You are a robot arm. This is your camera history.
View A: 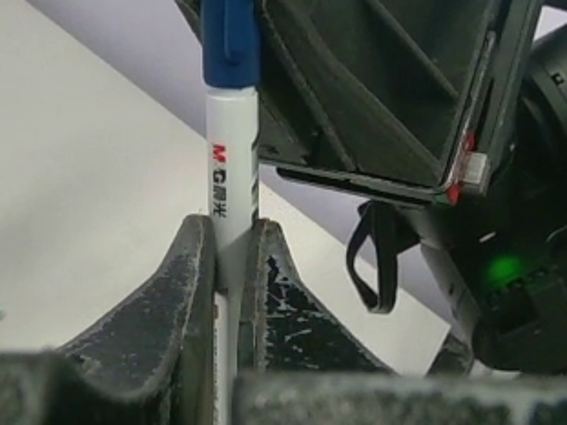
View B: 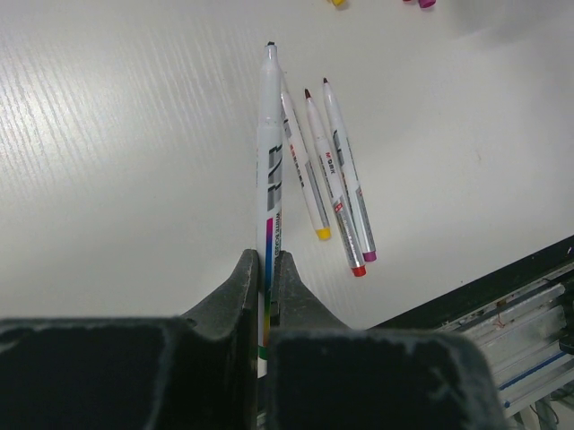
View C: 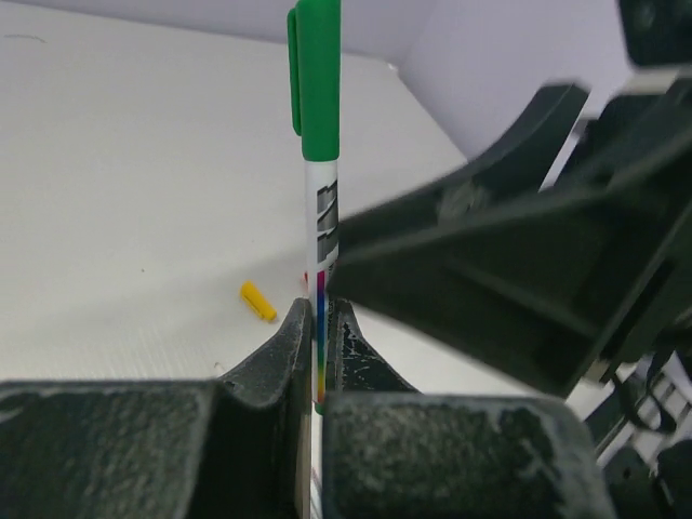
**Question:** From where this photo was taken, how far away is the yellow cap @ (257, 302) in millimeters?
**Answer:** 379 millimeters.

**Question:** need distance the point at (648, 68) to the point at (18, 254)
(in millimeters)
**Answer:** 406 millimeters.

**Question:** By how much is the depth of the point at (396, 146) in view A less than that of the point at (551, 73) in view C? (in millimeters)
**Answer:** 476 millimeters.

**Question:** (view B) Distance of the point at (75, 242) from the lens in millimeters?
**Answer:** 207 millimeters.

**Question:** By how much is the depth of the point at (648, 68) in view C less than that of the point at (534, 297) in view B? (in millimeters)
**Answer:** 137 millimeters.

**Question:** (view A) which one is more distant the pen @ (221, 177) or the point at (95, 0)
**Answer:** The point at (95, 0).

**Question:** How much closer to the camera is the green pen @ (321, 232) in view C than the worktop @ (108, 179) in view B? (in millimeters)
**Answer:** 81 millimeters.

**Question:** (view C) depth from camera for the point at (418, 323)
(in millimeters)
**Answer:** 130 millimeters.

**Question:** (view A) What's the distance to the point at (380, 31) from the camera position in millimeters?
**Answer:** 159 millimeters.

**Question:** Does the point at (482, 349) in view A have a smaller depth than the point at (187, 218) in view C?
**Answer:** Yes.

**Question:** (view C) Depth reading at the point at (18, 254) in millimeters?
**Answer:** 319 millimeters.

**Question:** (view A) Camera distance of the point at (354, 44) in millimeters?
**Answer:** 152 millimeters.

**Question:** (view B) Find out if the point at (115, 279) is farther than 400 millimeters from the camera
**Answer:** No.

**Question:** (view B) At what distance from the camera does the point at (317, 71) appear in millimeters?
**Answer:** 243 millimeters.

